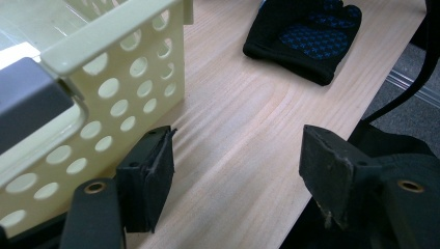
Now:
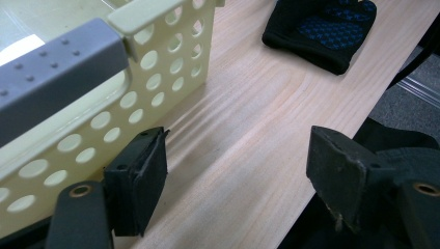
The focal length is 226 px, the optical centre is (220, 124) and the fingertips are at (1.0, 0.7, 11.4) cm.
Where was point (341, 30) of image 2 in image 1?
[325, 38]
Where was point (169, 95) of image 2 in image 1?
[142, 118]
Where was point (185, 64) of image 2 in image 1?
[155, 86]
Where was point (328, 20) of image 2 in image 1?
[312, 28]
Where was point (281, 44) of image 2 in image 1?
[263, 55]
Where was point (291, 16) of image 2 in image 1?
[272, 25]
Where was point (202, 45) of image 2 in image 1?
[174, 63]
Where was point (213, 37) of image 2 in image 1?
[188, 53]
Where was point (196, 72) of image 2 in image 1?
[170, 90]
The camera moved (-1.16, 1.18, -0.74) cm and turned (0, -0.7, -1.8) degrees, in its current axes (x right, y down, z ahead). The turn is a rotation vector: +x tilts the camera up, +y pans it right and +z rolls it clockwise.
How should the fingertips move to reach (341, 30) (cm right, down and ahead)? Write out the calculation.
In image 1: (325, 38)
Lens distortion: small
Without the rotation = (325, 38) rotated by (0, 0.7, 1.8) degrees = (331, 41)
Parallax in y = 41 − 30 = 11 px
Pixels from centre = 41 − 124 = -83 px
Depth = (focal length × move down − pixels from centre × move ahead) ÷ parallax = (226 × 1.18 − (-83) × (-0.74)) ÷ 11 = (266.68 − 61.42) ÷ 11 = 205.26 ÷ 11 = 18.7 cm
Right of the camera ≈ 10.2 cm
Down from the camera ≈ -7.9 cm
Offset = (right, down, depth) − fingertips = (10.2, -7.9, 18.7) − (1.0, 0.7, 11.4) = (9.2, -8.6, 7.3) cm
Would the fingertips close on that exact spot? no
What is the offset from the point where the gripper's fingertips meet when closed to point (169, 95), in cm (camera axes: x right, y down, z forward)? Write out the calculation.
In image 1: (142, 118)
Lens distortion: small
Without the rotation = (142, 118) rotated by (0, 0.7, 1.8) degrees = (145, 116)
Parallax in x = 145 − 169 = -24 px
Pixels from centre = 145 − 220 = -75 px
Depth = (focal length × move right − pixels from centre × move ahead) ÷ parallax = (226 × (-1.16) − (-75) × (-0.74)) ÷ (-24) = (-262.16 − 55.5) ÷ (-24) = -317.66 ÷ (-24) = 13.2 cm
Right of the camera = (x − centre x) × depth ÷ focal length = (169 − 220) × 13.2 ÷ 226 = -3.0 cm
Down from the camera = (y − centre y) × depth ÷ focal length = (95 − 124) × 13.2 ÷ 226 = -1.7 cm
Offset = (right, down, depth) − fingertips = (-3.0, -1.7, 13.2) − (1.0, 0.7, 11.4) = (-4.0, -2.4, 1.8) cm
Would the fingertips close on that exact spot? no
